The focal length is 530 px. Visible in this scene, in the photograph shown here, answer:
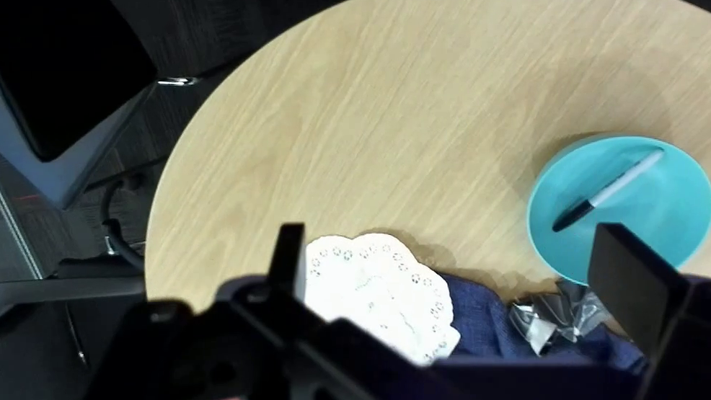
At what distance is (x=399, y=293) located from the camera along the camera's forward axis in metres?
0.652

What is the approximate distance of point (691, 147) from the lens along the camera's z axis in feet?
1.801

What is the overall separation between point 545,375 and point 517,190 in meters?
0.524

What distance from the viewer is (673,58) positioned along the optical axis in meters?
0.516

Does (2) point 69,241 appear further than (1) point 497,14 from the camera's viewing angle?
Yes

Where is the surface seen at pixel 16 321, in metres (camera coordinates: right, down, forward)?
(-0.645, 0.230, 1.005)

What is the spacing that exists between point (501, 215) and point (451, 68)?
0.586 ft

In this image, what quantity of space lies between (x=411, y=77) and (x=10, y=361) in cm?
91.2

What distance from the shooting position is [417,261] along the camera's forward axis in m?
0.641

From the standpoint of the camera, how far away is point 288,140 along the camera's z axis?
0.615 m

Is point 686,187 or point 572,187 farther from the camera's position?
point 572,187

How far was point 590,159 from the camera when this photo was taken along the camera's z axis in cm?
56.2

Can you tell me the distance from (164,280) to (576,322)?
0.526 m

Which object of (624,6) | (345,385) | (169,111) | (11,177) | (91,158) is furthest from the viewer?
(11,177)

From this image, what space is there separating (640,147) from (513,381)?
20.54 inches

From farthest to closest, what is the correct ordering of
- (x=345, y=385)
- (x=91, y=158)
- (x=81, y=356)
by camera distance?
(x=81, y=356) > (x=91, y=158) > (x=345, y=385)

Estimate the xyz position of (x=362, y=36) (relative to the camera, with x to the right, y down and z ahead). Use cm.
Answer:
(0.7, -17.3, 55.4)

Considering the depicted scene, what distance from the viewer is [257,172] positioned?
0.638m

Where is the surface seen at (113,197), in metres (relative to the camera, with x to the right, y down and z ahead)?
(-0.710, -0.009, 1.543)

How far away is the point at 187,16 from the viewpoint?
1.329m

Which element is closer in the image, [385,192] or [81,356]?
[385,192]

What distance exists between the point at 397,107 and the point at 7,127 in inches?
30.50

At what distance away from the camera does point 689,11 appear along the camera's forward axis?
0.498 metres
